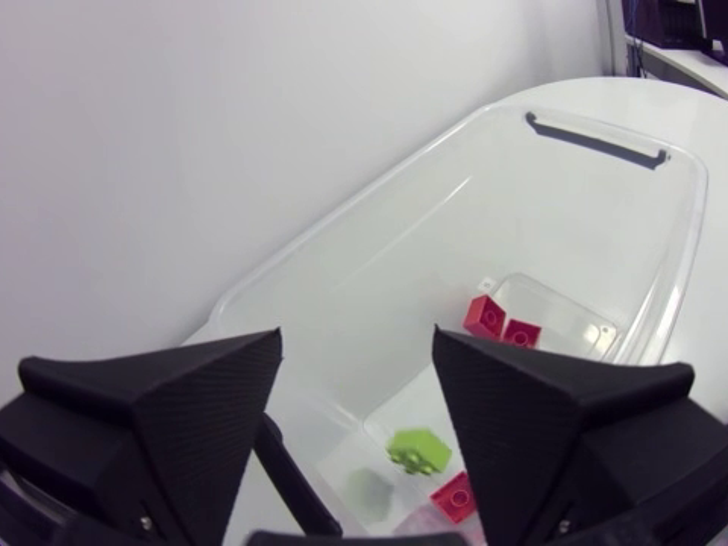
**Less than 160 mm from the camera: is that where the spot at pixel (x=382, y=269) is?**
No.

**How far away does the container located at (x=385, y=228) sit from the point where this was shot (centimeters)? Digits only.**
22.6

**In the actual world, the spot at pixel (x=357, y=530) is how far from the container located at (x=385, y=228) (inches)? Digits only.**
9.5

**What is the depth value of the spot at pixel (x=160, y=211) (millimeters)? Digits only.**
364

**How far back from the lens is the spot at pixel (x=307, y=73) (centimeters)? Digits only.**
40.6

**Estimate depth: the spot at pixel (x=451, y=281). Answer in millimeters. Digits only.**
290

